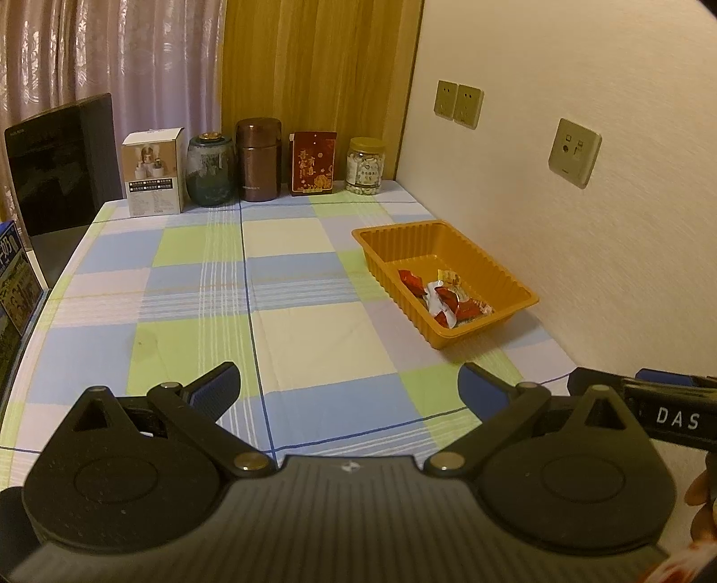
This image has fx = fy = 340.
Which side of the image centre has room free of the white box seen at (x=153, y=154), left or right?
Answer: right
If you stood opposite the camera facing the lens, which side is the white box seen at (x=153, y=154) on, left or right?
Answer: right
After turning this image a quarter turn clockwise, is the brown canister above or below the plastic jar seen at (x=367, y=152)?
Answer: above
The arm must reach the plastic jar, starting from the brown canister; which direction across the image is that, left or right?
Answer: right
